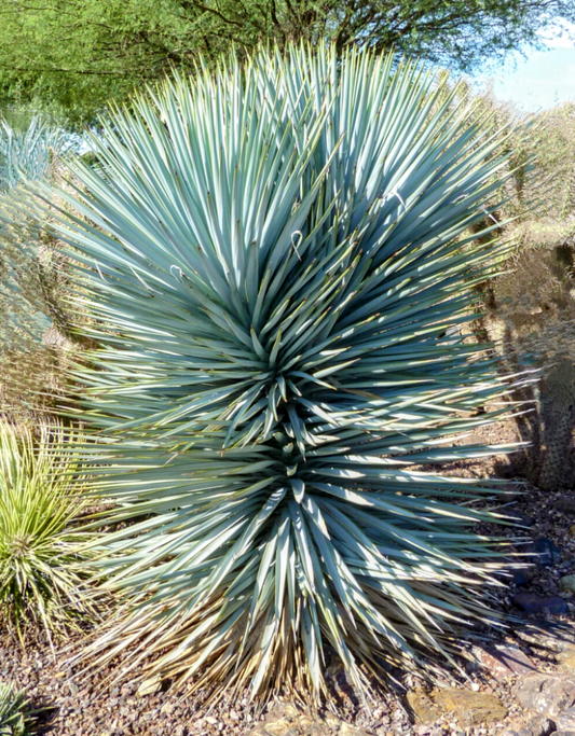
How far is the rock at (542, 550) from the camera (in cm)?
408.6
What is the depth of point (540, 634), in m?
3.32
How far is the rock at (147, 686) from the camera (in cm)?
323.2
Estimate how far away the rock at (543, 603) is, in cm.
360.7
